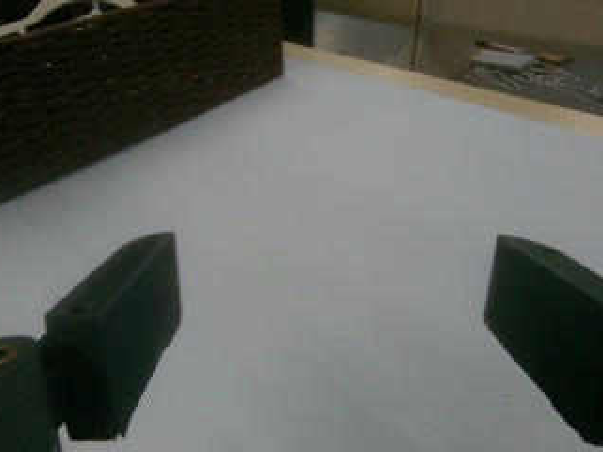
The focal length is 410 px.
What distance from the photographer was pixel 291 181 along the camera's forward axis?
35.8 centimetres

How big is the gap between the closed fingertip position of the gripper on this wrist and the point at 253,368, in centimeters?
13.9

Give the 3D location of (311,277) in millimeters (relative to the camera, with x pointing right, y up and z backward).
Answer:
(7, -34, -274)

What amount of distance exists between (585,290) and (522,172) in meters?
0.318

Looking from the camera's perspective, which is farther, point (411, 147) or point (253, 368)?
point (411, 147)

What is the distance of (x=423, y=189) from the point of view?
1.119ft

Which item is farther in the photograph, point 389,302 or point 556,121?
point 556,121

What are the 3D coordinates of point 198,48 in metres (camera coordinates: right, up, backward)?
(-0.110, 0.191, -0.435)

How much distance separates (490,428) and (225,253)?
19.2cm

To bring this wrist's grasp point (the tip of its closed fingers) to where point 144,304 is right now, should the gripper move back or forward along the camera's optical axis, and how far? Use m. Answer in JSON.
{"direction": "back", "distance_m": 0.033}

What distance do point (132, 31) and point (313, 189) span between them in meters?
0.228

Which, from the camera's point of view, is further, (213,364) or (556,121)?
(556,121)

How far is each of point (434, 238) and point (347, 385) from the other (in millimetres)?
131

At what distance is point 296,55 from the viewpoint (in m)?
0.596

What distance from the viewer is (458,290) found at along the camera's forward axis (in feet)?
0.852

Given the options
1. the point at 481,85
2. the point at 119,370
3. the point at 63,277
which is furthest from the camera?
the point at 481,85

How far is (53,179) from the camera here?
0.379m

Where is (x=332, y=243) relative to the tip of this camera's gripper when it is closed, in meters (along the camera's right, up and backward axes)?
(0.015, -0.006, -0.185)

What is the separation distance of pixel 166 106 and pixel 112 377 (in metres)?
0.409

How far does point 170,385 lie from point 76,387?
169 millimetres

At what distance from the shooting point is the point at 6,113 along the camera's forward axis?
0.330m

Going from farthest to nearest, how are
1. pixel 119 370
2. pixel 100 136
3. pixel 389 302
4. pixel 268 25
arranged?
pixel 268 25
pixel 100 136
pixel 389 302
pixel 119 370

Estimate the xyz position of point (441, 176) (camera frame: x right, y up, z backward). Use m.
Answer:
(0.120, 0.043, -0.353)

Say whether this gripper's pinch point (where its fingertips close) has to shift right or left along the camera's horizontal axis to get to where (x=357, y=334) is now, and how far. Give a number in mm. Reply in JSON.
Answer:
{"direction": "right", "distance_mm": 25}

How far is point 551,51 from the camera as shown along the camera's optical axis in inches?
58.58

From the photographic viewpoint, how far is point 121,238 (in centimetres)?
31.2

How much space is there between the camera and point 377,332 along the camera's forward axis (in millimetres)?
240
